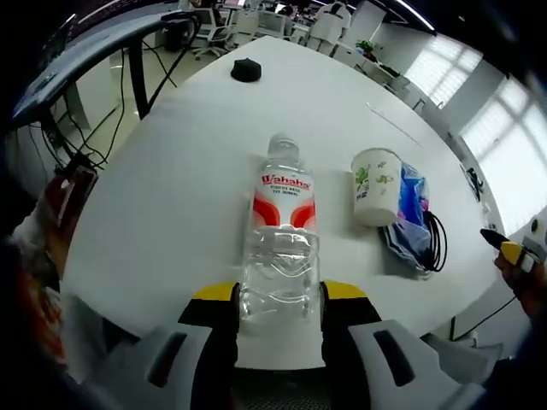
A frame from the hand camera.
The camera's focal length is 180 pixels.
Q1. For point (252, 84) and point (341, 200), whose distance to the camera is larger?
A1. Point (252, 84).

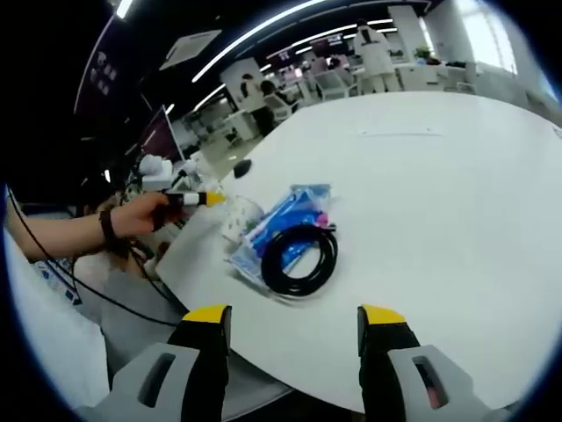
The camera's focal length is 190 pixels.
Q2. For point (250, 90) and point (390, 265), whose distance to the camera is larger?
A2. Point (250, 90).

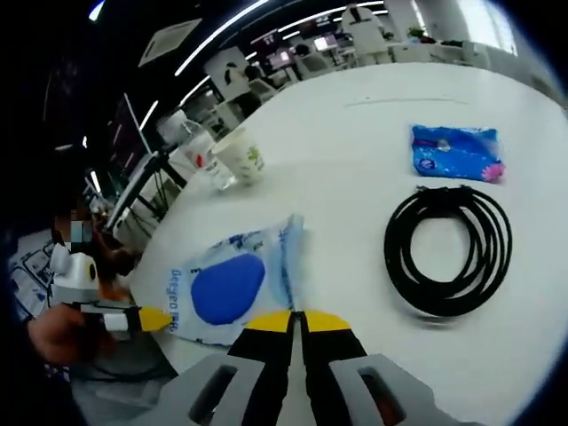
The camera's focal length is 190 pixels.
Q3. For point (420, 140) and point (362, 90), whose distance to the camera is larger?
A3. Point (362, 90).

